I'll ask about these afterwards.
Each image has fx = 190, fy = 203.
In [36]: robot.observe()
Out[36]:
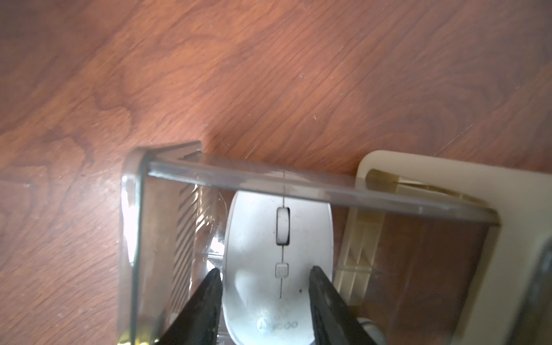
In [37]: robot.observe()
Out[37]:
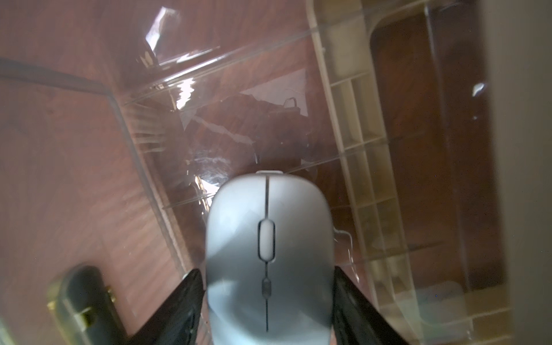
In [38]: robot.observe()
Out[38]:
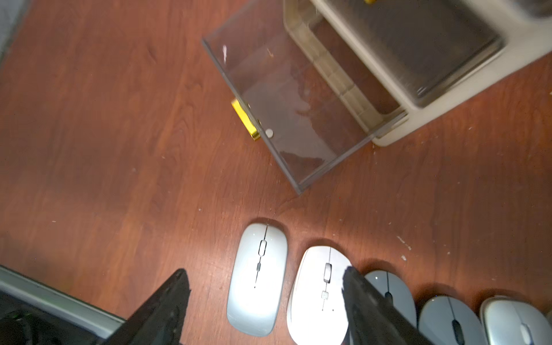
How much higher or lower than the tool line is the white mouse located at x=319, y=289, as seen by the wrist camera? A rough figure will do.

Down 11 cm

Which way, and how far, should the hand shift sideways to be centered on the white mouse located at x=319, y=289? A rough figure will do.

Right 5 cm

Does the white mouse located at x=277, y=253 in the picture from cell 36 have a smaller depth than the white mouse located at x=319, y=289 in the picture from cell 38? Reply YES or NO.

YES

